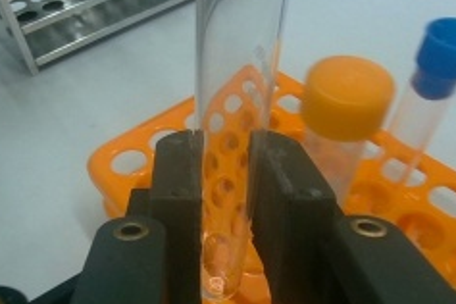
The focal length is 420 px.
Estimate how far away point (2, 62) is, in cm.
37.6
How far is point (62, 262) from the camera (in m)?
0.226
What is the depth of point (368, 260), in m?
0.066
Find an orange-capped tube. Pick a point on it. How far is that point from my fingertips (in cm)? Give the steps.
Where the fingertips would meet: pixel (226, 203), depth ~ 11.2 cm
Orange-capped tube: pixel (349, 95), depth ~ 9.5 cm
Forward = object depth - fingertip depth = 9.5 - 11.2 = -1.7 cm
Right of the fingertips ~ 2.7 cm
Down from the fingertips ~ -2.6 cm
Straight-line distance = sqrt(forward**2 + right**2 + down**2) = sqrt((-1.7)**2 + 2.7**2 + (-2.6)**2) = 4.1 cm
